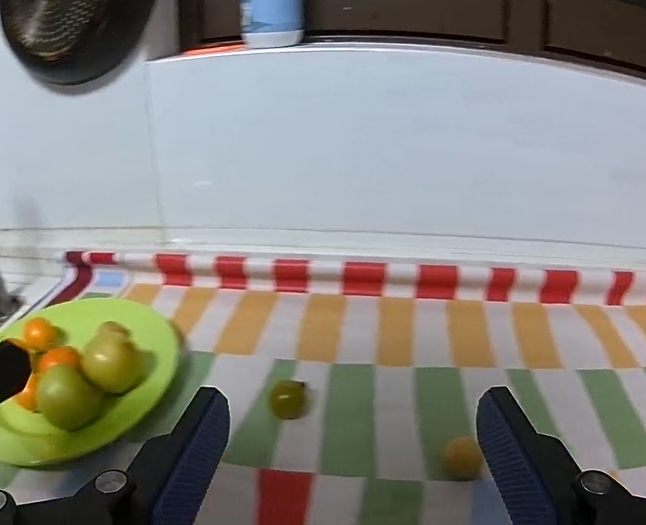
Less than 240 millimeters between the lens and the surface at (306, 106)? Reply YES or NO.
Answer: NO
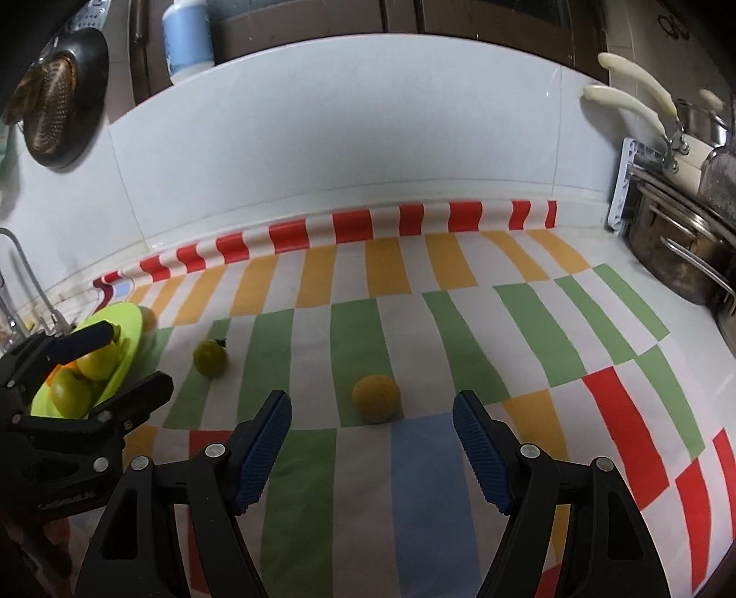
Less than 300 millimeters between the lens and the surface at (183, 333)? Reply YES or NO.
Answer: YES
